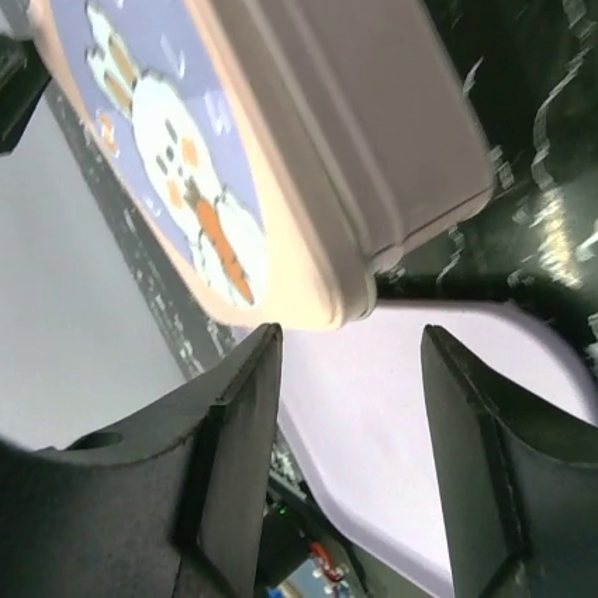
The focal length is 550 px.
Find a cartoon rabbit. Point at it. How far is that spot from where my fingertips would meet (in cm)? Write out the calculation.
Where the fingertips would meet: pixel (350, 338), depth ~ 14.9 cm
Cartoon rabbit: pixel (221, 231), depth ~ 21.4 cm
Ahead = object depth - fingertip depth = 21.4 - 14.9 = 6.5 cm
Right of the fingertips ~ -5.1 cm
Down from the fingertips ~ -3.3 cm
Total distance = sqrt(ahead**2 + right**2 + down**2) = sqrt(6.5**2 + (-5.1)**2 + (-3.3)**2) = 8.9 cm
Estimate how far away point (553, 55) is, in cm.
14.9
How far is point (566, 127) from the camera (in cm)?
15.6
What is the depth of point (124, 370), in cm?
76.1
